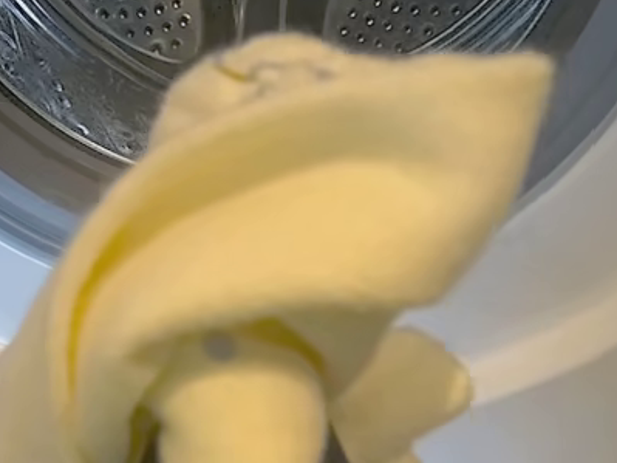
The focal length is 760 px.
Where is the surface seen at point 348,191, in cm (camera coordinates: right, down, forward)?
(0.3, -0.3, 6.6)

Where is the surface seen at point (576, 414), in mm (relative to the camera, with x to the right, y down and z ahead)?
(125, 87, 362)

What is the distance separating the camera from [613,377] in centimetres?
34.6

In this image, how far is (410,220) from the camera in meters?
0.064

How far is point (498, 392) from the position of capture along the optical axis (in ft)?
1.176

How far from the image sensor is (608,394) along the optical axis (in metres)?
0.353

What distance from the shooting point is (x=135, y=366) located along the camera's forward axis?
0.070 meters

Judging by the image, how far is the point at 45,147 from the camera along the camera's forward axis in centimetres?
35.6

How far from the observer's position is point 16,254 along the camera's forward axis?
0.347m

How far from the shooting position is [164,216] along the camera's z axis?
7.1 cm

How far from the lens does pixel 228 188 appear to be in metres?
0.069

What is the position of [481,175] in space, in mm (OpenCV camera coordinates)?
(14, -4, 65)

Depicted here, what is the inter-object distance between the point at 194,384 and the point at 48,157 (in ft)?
1.006
